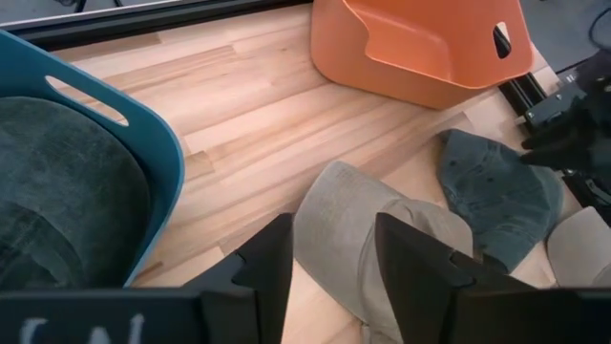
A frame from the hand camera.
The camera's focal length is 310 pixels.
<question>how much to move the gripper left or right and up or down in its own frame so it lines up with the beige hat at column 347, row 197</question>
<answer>right by 0.028 metres, then down by 0.071 metres</answer>
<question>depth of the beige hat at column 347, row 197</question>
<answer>0.309 metres</answer>
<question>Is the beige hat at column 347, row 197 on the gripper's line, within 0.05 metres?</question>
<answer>no</answer>
